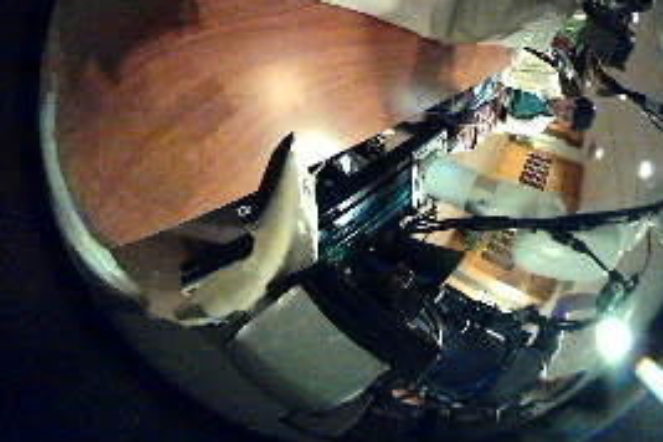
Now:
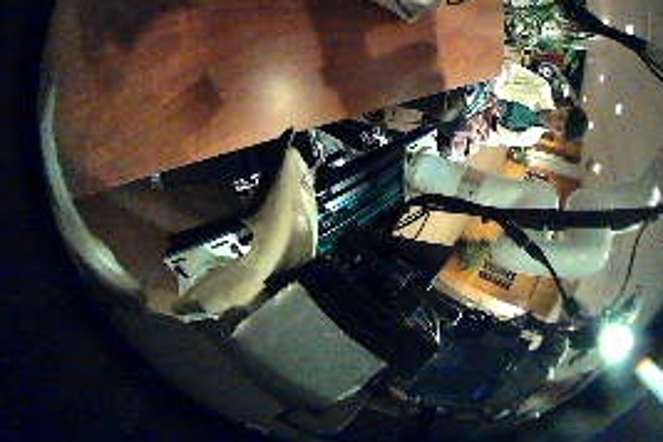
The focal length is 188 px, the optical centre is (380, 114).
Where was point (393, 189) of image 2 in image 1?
[401, 196]
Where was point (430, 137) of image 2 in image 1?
[439, 140]
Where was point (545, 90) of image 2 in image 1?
[552, 78]
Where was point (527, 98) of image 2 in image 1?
[535, 86]
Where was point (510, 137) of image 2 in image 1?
[516, 126]
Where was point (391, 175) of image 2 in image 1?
[399, 182]
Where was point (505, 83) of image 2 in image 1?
[512, 70]
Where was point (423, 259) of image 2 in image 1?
[430, 260]
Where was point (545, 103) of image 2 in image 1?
[553, 92]
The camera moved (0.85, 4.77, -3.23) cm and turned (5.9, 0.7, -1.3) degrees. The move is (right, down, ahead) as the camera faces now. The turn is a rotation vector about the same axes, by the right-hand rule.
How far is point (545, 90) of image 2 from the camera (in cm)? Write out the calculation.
Same point in image 1: (552, 78)
Lens distortion: too large to triangulate
Depth by eye ≈ 87.1 cm
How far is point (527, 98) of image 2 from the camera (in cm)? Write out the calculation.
Same point in image 1: (535, 86)
Lens distortion: too large to triangulate
Depth by eye ≈ 91.2 cm
